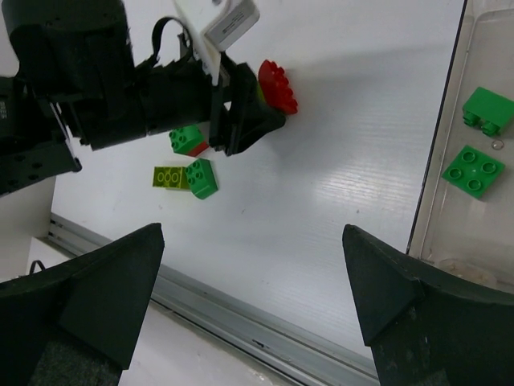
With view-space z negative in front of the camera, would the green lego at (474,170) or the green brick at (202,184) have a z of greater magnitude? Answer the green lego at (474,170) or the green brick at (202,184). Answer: The green brick.
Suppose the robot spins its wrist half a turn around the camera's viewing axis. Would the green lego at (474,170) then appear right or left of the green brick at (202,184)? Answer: Left.
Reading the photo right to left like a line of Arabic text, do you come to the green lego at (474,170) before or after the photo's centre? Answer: Before.
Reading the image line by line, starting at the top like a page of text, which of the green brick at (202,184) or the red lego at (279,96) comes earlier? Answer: The red lego.
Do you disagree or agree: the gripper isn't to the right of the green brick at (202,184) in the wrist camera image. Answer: Disagree.
